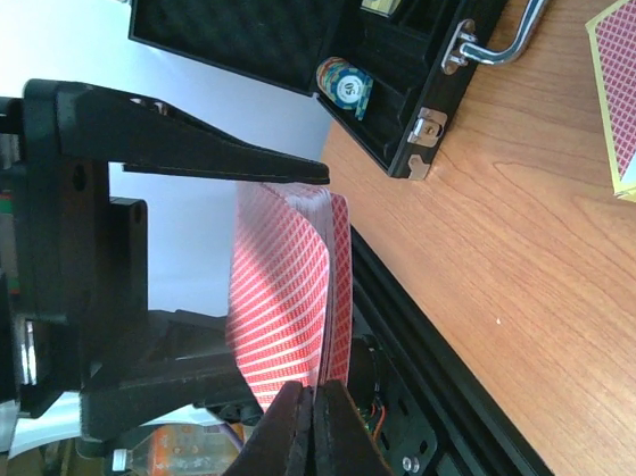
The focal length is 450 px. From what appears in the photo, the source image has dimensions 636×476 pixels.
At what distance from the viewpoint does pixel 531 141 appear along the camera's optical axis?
0.885 feet

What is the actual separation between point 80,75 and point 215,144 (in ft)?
1.456

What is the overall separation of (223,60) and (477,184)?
12.70 inches

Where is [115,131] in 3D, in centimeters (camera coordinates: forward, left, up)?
(12.2, 5.6, 2.9)

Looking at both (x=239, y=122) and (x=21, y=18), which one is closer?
(x=21, y=18)

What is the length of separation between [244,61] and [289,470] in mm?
493

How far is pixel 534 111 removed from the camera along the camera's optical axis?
271 mm

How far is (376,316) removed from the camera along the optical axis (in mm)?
405

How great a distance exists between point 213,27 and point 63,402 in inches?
15.17

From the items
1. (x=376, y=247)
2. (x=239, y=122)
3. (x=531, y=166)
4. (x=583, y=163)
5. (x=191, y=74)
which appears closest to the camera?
(x=583, y=163)

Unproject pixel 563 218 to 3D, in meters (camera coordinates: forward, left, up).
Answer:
(0.243, -0.134, 0.010)

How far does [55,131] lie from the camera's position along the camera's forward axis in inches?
4.63

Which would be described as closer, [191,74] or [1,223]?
[1,223]

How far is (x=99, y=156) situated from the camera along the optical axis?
0.122 meters

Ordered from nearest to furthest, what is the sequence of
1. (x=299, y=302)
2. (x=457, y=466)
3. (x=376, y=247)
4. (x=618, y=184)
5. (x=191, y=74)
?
(x=299, y=302)
(x=618, y=184)
(x=457, y=466)
(x=376, y=247)
(x=191, y=74)

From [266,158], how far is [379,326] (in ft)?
0.949

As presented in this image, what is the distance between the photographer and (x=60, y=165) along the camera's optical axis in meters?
0.121

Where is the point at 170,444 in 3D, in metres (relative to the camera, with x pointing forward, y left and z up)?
(0.662, 0.224, -0.314)

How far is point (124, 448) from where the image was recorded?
2.209ft

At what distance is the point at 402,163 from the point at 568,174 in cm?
12.5

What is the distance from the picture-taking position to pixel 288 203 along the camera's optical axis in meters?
0.115

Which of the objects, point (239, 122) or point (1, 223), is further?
point (239, 122)

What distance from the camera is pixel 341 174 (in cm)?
50.1
